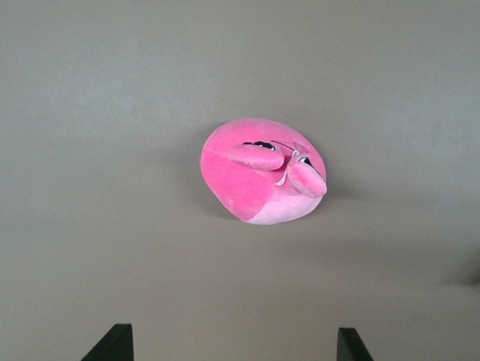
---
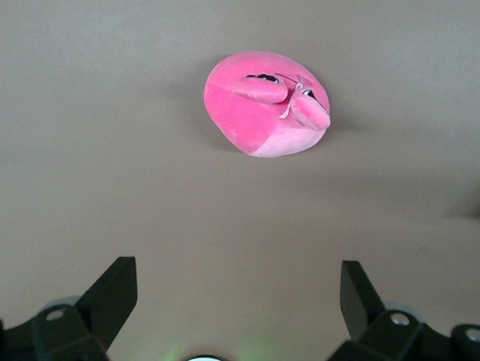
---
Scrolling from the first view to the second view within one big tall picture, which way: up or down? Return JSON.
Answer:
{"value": "down"}
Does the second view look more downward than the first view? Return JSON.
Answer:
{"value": "yes"}
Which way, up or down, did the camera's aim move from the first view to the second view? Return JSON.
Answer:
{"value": "down"}
